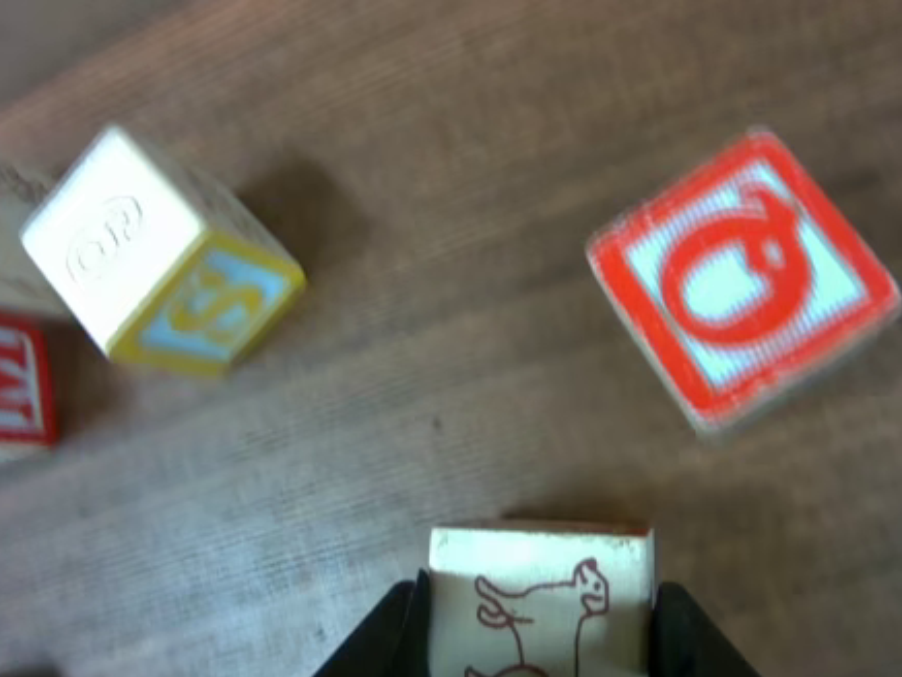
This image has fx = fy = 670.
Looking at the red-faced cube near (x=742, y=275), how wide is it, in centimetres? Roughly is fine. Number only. 3
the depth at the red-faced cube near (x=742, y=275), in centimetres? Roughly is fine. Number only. 9
